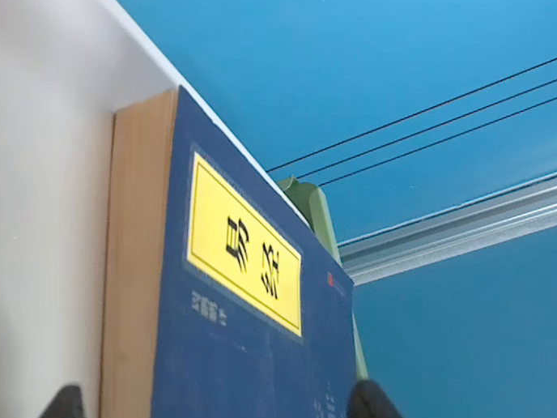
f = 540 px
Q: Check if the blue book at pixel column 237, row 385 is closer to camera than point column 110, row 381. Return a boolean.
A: False
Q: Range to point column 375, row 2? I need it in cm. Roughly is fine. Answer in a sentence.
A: The estimated depth of point column 375, row 2 from the camera is 37 centimetres.
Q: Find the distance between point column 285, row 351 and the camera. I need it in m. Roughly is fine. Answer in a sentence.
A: Point column 285, row 351 lies at roughly 0.19 metres from the camera.
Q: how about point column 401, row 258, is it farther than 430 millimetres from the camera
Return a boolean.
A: True
